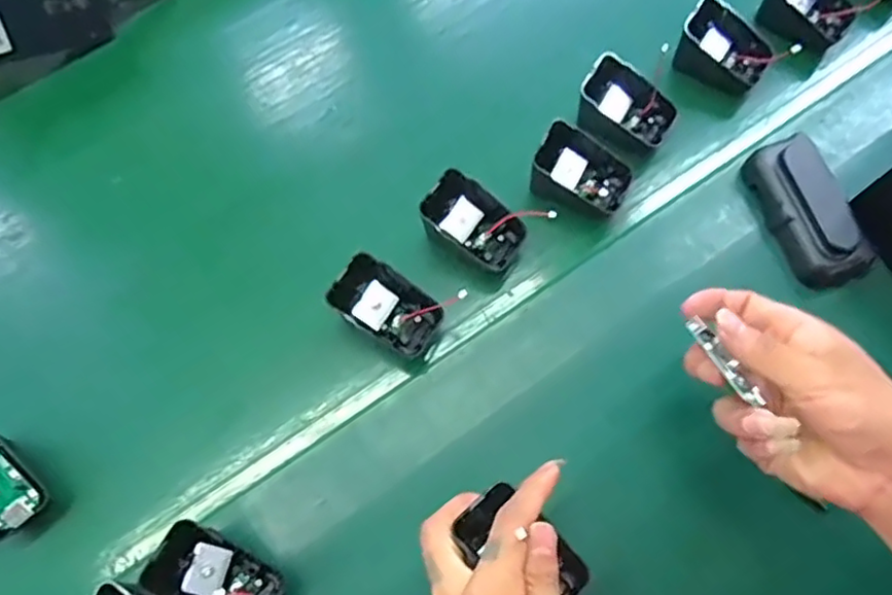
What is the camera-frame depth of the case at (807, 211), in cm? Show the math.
Edge pixels: (769, 144), (843, 285)
Physical size across the view ~ 10.9 cm
Size in pixels = sqrt((843 - 769)**2 + (285 - 144)**2) = 159 px
Focal length ~ 650 px
Distance from the camera = focal length * physical size / size in pixels = 650 * 10.9 / 159 = 44.6 cm
